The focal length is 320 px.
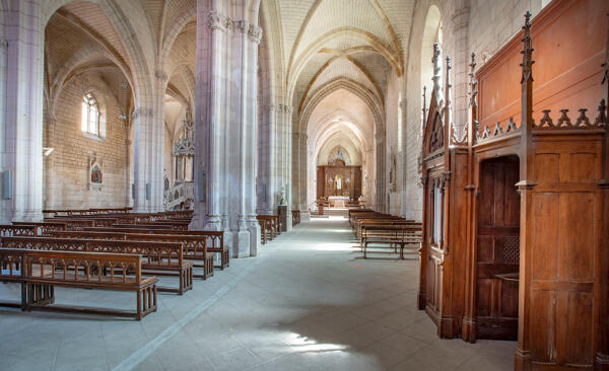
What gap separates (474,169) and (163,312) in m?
4.48

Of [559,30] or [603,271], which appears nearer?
[603,271]

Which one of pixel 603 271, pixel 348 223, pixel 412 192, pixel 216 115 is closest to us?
pixel 603 271

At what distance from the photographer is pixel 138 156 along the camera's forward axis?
16.6 metres

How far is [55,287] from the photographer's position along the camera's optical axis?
18.3 feet

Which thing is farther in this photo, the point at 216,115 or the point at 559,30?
the point at 216,115

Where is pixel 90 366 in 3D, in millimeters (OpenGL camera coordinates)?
(-1984, -1682, -2967)

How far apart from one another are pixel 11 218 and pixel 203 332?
9.18 m

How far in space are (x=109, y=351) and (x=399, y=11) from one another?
59.0 ft

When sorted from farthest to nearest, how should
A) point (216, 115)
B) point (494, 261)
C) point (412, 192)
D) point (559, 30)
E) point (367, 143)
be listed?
point (367, 143)
point (412, 192)
point (216, 115)
point (559, 30)
point (494, 261)

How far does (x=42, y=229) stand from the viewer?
27.5ft

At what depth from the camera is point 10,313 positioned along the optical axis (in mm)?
4312

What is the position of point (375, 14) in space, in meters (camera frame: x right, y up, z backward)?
(3.81, 9.23, -17.25)

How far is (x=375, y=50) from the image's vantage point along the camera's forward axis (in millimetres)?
19453

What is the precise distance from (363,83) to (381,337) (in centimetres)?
2544

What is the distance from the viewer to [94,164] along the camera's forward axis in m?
22.5

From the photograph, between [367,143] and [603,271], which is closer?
[603,271]

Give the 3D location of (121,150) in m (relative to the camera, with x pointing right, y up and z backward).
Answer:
(-14.61, 2.79, -25.48)

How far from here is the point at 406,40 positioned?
55.3ft

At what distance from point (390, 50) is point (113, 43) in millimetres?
15131

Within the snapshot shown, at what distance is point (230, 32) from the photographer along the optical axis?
9539 millimetres

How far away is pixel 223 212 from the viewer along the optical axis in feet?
30.5

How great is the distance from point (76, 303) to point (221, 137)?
5660mm
